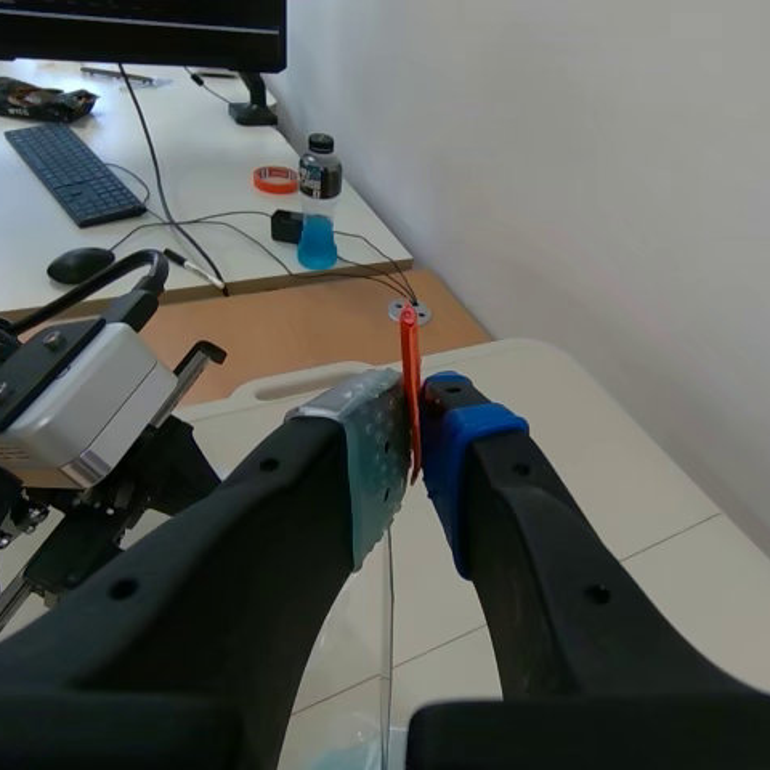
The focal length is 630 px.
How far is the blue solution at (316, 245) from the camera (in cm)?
108.2
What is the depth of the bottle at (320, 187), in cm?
107.7
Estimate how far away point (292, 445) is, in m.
0.095
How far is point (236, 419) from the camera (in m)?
0.526
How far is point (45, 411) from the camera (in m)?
0.207
